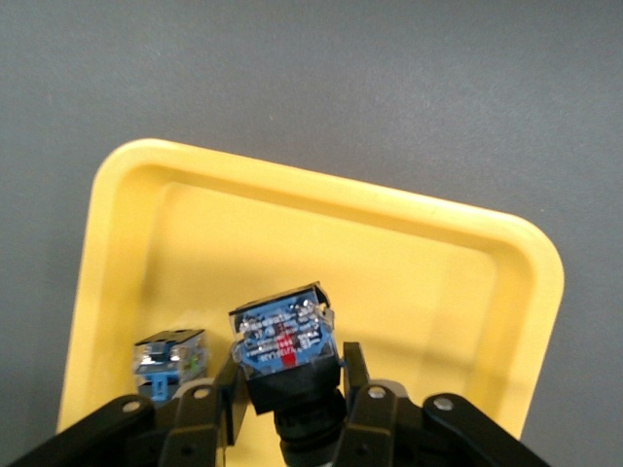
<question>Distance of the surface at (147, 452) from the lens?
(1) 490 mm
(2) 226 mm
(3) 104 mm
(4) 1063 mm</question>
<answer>(3) 104 mm</answer>
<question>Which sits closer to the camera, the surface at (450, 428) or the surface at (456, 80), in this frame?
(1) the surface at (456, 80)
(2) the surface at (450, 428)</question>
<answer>(2) the surface at (450, 428)</answer>
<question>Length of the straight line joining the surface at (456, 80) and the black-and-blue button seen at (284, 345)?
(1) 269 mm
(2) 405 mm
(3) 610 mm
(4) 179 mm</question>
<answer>(4) 179 mm</answer>
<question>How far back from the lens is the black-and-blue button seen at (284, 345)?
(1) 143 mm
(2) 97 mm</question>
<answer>(1) 143 mm</answer>
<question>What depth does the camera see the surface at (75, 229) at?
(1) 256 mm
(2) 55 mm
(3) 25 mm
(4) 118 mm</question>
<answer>(1) 256 mm</answer>
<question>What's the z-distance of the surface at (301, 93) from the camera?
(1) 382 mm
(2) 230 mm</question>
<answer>(2) 230 mm</answer>
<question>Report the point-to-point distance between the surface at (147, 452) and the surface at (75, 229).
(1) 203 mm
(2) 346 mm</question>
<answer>(1) 203 mm</answer>
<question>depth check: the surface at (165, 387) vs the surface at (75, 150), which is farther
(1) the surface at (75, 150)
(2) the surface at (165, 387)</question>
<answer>(1) the surface at (75, 150)</answer>
